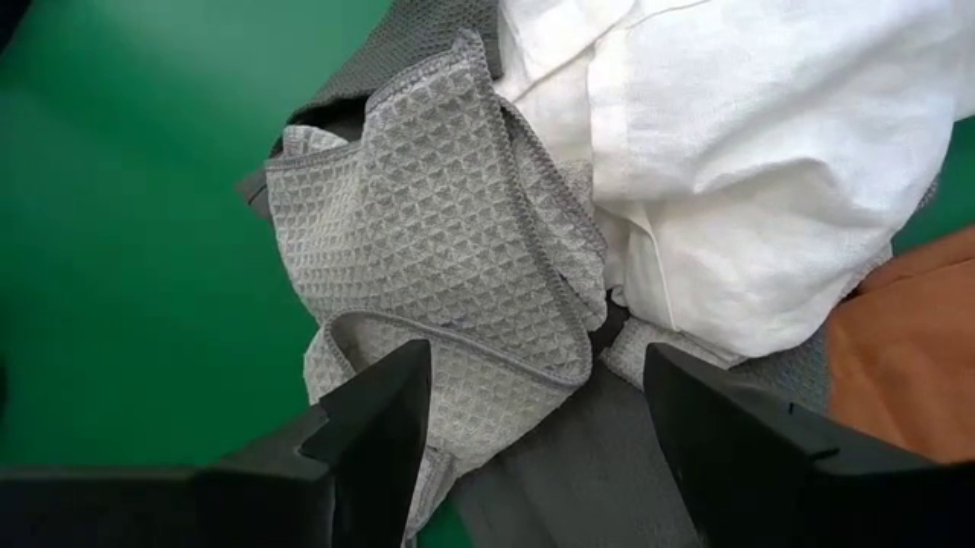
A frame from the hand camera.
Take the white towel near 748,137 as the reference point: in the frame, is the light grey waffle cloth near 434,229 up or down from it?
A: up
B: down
B
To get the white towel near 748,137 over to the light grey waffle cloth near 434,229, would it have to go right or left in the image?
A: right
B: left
B
